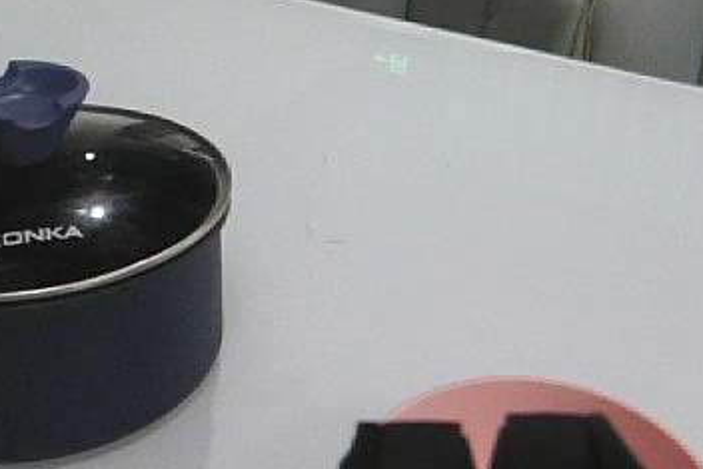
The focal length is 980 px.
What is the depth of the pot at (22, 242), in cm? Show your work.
Physical span ≈ 17.0 cm
Opposite edges: (27, 62), (27, 460)
Span in pixels = 460 − 62 = 398 px
Depth = focal length × physical span / span in pixels = 980 × 17.0 / 398 = 41.9 cm
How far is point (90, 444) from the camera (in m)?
0.414
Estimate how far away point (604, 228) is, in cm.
63.4
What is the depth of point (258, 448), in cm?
43.5
